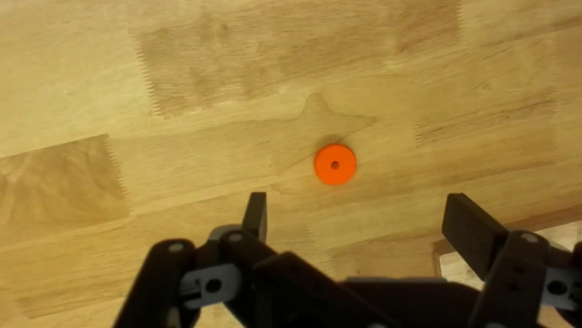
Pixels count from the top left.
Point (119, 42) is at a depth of 27.2 centimetres.
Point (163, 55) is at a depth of 27.7 centimetres.
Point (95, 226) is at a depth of 30.5 centimetres.
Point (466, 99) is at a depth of 30.1 centimetres.
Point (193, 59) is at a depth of 27.9 centimetres.
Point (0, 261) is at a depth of 30.6 centimetres.
